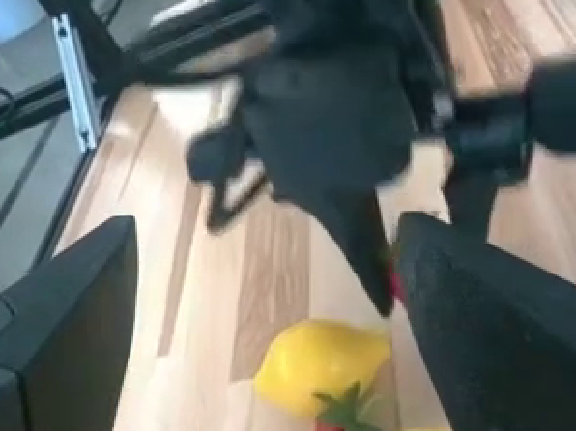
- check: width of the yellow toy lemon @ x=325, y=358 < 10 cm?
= Yes
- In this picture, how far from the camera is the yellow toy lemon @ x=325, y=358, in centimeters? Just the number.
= 27.7
